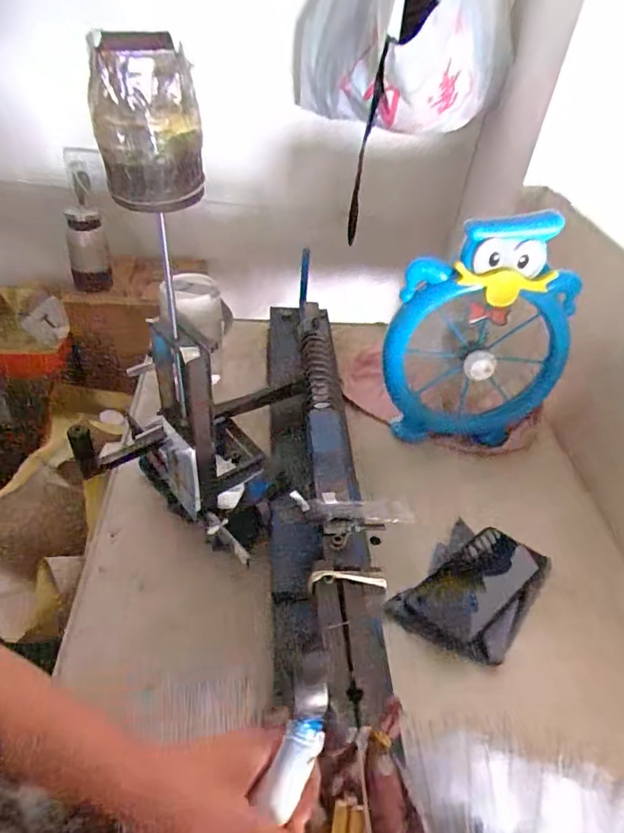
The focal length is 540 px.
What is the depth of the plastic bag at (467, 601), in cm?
57.2
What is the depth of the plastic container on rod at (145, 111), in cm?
31.9
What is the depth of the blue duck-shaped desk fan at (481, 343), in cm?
68.9
